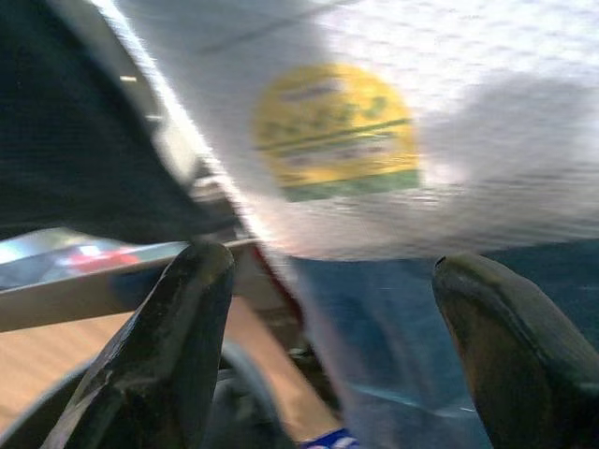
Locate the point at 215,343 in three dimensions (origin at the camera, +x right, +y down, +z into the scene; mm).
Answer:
(-19, 26, 82)

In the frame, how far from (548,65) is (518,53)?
0.046 ft

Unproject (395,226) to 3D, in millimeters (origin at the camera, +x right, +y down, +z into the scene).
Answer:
(57, 2, 238)

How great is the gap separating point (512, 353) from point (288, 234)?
8.01 inches

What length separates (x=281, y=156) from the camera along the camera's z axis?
8.27 inches

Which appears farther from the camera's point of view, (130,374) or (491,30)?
(491,30)

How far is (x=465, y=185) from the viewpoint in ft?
0.674

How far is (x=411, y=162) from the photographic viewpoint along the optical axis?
0.198m

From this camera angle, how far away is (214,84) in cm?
18.3

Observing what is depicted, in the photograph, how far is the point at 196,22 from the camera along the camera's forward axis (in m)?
0.163

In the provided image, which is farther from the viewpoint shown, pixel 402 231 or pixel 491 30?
pixel 402 231

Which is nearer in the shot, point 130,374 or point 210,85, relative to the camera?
point 130,374

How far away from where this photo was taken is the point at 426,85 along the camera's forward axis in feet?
0.549

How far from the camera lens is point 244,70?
0.574 feet

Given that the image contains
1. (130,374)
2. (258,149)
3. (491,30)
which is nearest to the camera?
(130,374)

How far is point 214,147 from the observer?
8.41 inches

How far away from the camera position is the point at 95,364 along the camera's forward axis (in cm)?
6.2

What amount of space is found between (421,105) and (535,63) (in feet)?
0.152

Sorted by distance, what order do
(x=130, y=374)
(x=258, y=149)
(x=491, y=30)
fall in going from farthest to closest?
(x=258, y=149) → (x=491, y=30) → (x=130, y=374)

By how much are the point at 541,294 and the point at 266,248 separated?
227 mm

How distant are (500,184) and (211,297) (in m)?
0.179

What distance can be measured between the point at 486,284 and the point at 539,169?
0.148m

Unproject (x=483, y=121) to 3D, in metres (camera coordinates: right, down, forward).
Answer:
(0.083, -0.048, 0.176)
